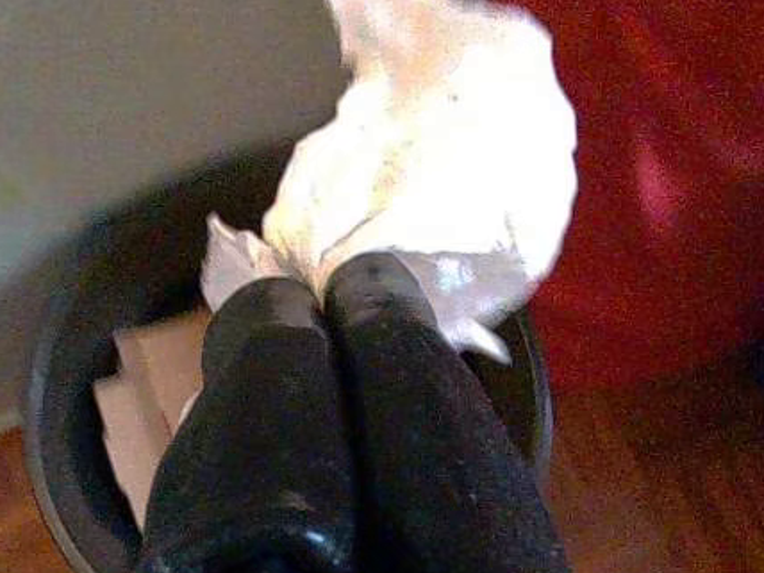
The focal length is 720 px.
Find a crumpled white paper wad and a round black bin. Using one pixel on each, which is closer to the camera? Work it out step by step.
Crumpled white paper wad: pixel (434, 136), depth ≈ 11.3 cm
Round black bin: pixel (66, 459), depth ≈ 40.5 cm
Depths: 11.3 < 40.5
Closer to the camera: crumpled white paper wad
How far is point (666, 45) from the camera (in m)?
0.247
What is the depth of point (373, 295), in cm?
8.4
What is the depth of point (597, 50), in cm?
26.2
